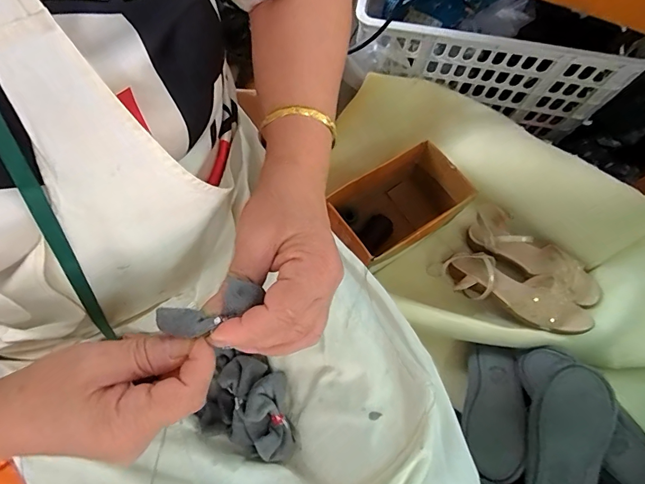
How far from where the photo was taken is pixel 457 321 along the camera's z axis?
0.733 meters

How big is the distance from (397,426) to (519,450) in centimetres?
45.3

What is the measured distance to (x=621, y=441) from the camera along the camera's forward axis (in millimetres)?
635

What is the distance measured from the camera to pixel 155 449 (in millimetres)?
336

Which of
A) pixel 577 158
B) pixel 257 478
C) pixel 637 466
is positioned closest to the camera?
pixel 257 478

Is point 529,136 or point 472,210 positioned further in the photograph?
point 472,210

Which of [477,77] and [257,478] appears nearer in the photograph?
[257,478]

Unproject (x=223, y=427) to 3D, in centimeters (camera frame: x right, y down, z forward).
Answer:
(-8.9, 16.5, 35.8)

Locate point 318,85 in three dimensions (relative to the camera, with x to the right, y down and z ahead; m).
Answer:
(-0.004, -0.114, 0.300)

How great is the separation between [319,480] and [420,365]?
13.0 centimetres

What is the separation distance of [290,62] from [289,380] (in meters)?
0.263

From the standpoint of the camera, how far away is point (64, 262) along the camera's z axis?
0.226 m

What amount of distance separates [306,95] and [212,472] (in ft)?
1.035

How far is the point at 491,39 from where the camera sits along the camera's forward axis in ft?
2.330

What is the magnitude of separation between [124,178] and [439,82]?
75.5 centimetres

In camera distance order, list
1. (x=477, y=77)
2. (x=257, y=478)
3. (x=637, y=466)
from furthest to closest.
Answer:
(x=477, y=77), (x=637, y=466), (x=257, y=478)

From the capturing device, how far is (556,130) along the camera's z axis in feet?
2.904

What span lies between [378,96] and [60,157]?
0.701 meters

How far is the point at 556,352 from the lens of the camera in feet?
2.301

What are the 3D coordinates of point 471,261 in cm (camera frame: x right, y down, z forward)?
(28.1, 3.7, 80.5)

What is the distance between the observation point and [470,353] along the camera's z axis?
2.504 ft

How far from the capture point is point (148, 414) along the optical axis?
212 mm

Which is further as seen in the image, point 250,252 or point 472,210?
point 472,210
